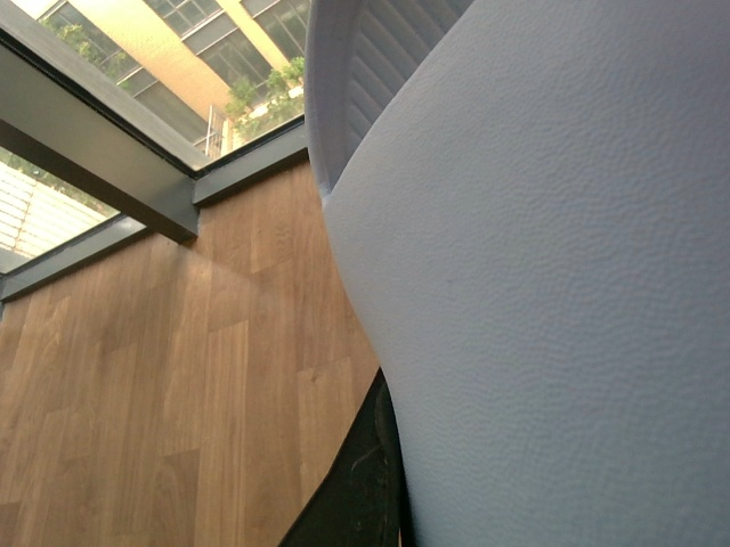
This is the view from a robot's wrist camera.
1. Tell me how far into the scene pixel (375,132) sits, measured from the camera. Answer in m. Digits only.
0.075
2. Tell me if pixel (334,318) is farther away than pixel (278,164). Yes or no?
No.
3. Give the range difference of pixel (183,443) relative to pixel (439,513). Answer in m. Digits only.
0.763
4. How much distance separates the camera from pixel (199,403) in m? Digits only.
0.854
